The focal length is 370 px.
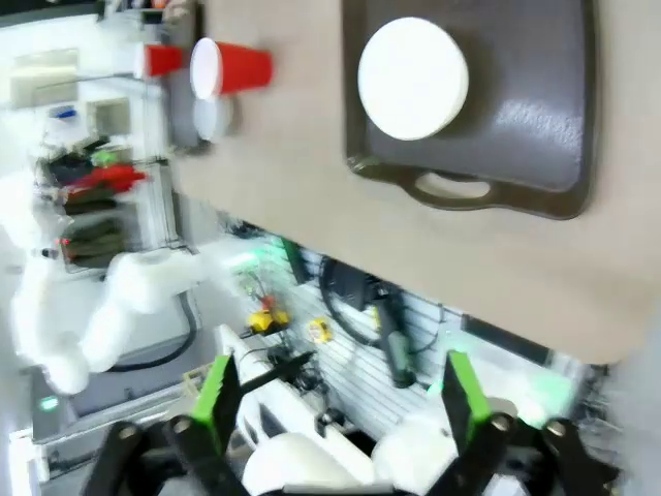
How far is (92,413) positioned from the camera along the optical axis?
152.37 inches

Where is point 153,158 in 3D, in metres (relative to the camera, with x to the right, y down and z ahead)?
(-2.153, -1.156, 3.973)

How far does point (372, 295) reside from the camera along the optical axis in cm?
68.6

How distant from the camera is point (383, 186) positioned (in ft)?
1.46

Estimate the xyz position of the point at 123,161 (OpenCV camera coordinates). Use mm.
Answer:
(-2490, -1112, 3822)

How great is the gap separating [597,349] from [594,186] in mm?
150

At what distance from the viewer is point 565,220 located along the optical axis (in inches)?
11.25

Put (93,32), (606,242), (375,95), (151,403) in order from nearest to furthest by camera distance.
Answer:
(606,242) < (375,95) < (93,32) < (151,403)

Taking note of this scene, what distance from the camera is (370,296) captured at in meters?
0.70

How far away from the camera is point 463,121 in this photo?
33.5 cm

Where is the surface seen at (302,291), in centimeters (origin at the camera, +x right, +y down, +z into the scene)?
(-8.4, 8.9, 93.5)

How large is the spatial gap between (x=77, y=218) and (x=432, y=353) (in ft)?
13.04

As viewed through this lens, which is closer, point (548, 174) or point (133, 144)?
point (548, 174)

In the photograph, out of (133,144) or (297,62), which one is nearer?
(297,62)

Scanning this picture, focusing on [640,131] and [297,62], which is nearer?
[640,131]

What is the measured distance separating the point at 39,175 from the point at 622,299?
96.8cm

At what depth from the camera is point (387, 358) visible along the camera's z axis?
2.199ft

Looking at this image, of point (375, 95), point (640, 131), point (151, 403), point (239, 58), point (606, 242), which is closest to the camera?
point (640, 131)

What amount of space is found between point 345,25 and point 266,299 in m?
0.78

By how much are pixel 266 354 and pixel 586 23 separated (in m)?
1.07

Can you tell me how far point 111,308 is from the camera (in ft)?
2.72

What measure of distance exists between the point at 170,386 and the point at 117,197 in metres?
2.55

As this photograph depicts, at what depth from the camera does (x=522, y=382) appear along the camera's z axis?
487 millimetres
